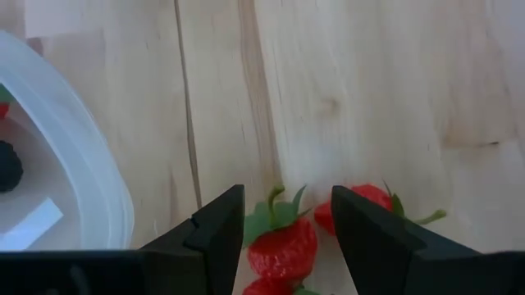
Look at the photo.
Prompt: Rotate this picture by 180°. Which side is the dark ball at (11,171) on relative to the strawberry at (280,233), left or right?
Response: right

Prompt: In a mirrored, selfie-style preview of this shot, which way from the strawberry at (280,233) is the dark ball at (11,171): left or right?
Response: right

